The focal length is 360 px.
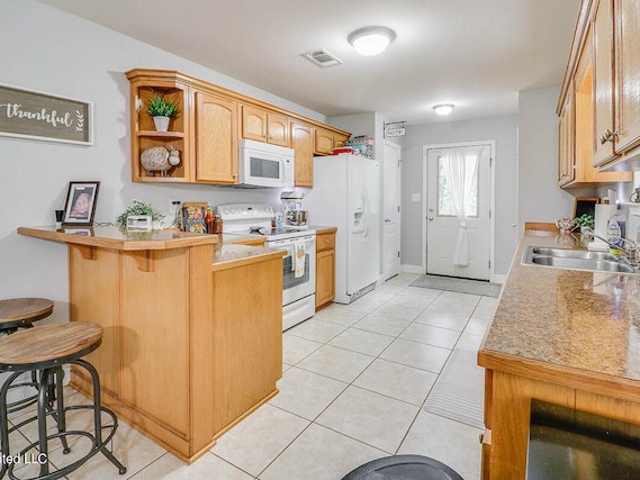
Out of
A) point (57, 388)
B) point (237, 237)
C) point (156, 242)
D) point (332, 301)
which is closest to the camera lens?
point (156, 242)

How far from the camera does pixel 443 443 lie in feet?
6.09

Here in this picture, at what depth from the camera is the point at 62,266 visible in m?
2.35

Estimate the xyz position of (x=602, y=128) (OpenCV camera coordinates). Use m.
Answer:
(1.07, -0.42, 1.42)

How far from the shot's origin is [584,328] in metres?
0.98

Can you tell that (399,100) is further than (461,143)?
No

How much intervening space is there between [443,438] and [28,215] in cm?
271

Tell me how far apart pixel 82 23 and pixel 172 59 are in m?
0.72

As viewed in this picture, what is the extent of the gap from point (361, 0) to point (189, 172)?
5.57ft

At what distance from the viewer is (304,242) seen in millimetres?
3625

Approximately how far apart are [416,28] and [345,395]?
8.38ft

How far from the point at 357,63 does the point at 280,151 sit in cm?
108

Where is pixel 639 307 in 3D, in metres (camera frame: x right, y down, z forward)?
(1.01, 0.21, 1.19)

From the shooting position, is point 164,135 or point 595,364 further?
point 164,135

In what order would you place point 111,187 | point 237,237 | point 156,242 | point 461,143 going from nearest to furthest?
1. point 156,242
2. point 111,187
3. point 237,237
4. point 461,143

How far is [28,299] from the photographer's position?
2.05m

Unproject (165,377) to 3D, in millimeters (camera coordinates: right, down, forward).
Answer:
(-764, 678, 1767)

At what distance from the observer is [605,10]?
4.48 ft

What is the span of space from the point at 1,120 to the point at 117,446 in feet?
6.31

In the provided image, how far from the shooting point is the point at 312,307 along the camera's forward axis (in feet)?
12.5

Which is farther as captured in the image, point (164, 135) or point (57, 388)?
point (164, 135)

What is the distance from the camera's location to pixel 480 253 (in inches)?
219

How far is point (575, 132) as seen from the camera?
256cm
